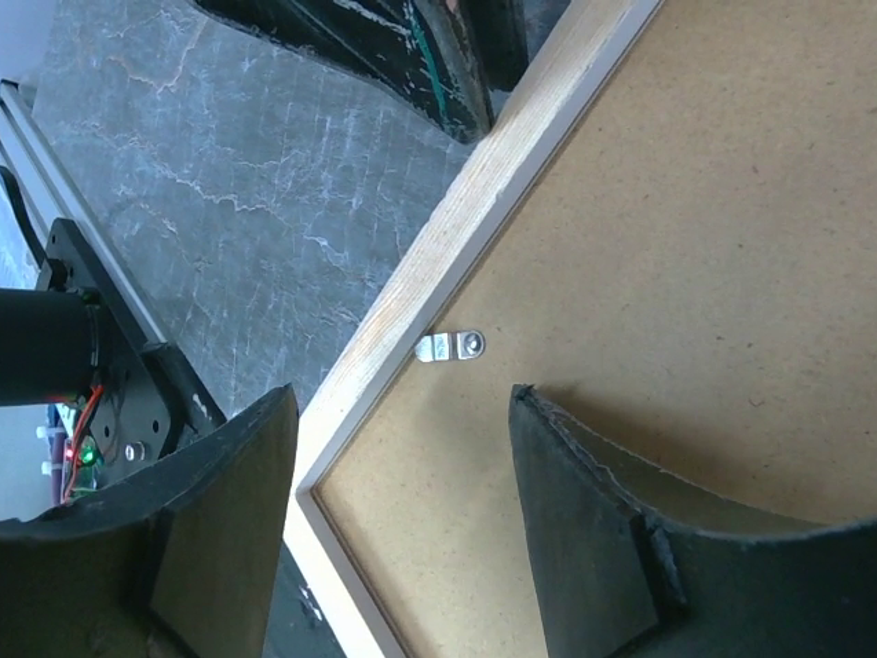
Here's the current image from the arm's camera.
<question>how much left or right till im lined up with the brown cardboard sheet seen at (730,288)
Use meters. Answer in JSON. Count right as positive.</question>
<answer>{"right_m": 0.07}</answer>
